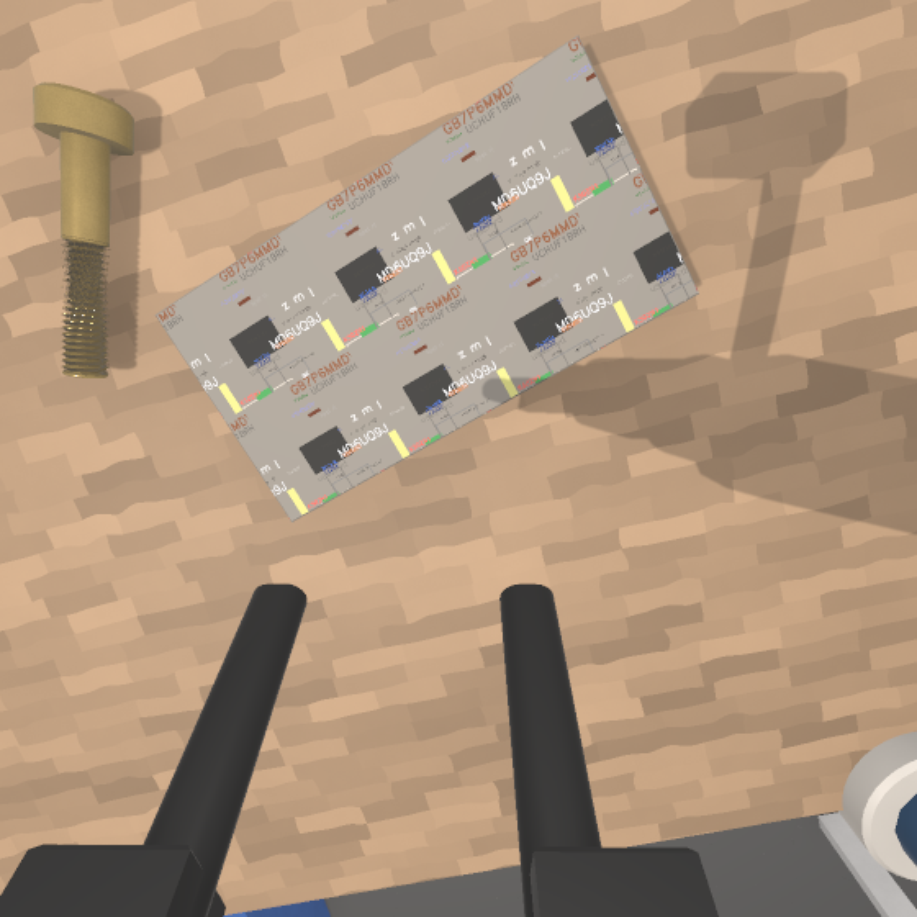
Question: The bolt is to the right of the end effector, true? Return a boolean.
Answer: False

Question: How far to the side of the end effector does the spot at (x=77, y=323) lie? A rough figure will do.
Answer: Left by 17 centimeters

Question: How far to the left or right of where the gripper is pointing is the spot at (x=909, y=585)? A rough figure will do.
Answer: Right by 26 centimeters

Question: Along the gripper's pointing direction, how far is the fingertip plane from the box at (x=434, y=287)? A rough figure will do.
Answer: Around 16 centimeters

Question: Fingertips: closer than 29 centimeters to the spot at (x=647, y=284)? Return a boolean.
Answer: True

